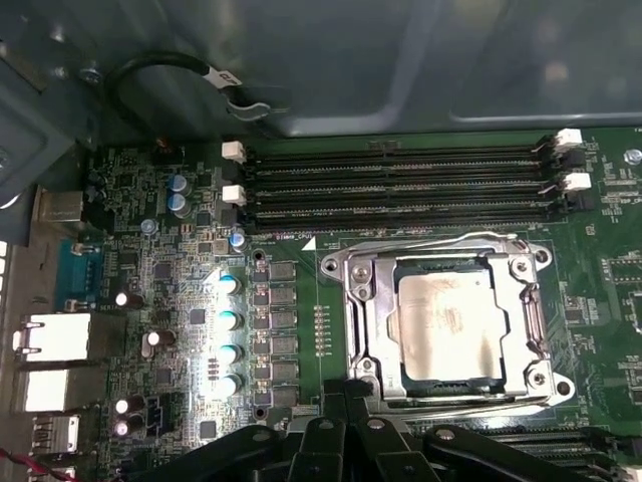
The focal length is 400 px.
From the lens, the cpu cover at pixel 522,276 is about 17.0 cm away.
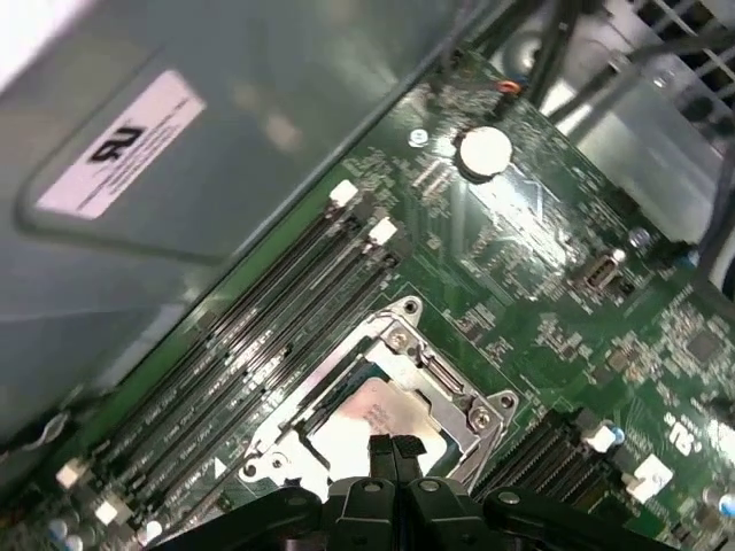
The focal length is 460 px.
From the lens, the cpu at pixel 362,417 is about 17.9 cm away.
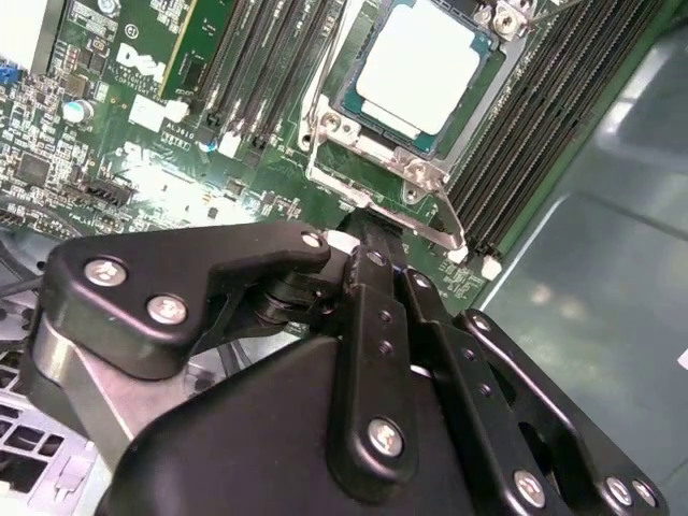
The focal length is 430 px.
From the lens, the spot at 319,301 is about 11.2 cm away.
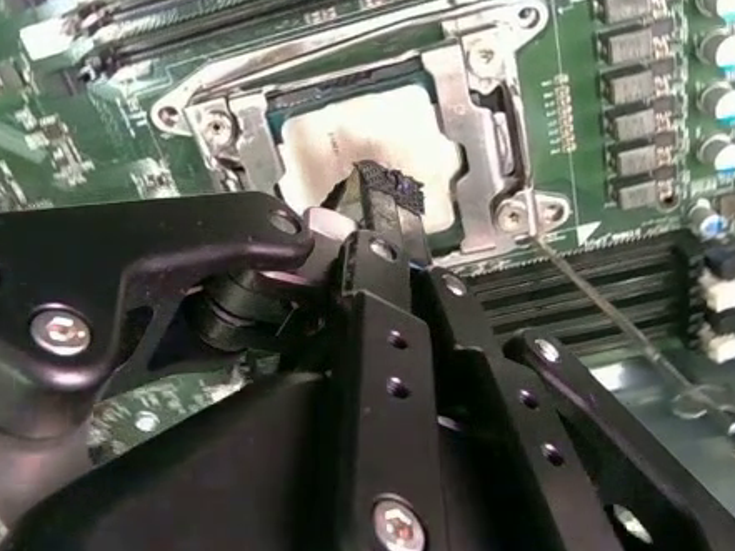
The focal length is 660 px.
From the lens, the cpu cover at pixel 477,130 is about 16.6 cm away.
